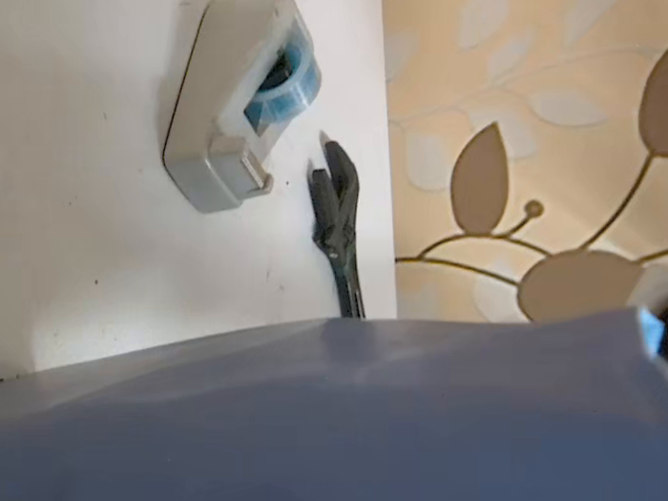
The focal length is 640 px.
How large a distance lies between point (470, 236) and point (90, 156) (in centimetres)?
53.9

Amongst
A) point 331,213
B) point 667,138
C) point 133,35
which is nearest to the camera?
point 133,35

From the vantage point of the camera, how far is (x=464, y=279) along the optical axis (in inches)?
29.71

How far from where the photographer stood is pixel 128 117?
0.299 m

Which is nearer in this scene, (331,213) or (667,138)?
(331,213)

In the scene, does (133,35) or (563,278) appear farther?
(563,278)

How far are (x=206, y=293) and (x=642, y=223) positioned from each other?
0.490m

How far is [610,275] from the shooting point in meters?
0.711

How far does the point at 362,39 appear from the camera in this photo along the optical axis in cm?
63.3

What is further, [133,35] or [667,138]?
[667,138]

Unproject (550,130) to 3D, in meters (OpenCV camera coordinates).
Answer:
(0.206, -0.115, 0.719)

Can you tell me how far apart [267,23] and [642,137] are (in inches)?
18.50

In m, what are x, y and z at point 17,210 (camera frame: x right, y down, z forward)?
(-0.125, -0.015, 0.232)

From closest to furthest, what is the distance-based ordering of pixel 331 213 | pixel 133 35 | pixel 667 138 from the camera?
pixel 133 35 → pixel 331 213 → pixel 667 138

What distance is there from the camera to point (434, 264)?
2.506 feet

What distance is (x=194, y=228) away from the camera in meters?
0.351

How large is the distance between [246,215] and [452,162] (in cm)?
39.1

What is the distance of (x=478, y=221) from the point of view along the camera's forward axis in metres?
0.747

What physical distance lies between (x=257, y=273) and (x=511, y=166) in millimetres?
397

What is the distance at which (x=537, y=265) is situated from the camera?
2.400ft

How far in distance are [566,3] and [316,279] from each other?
0.398 meters

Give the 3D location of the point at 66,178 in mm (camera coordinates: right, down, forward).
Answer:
(-116, -29, 258)

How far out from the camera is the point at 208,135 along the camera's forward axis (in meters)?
0.323
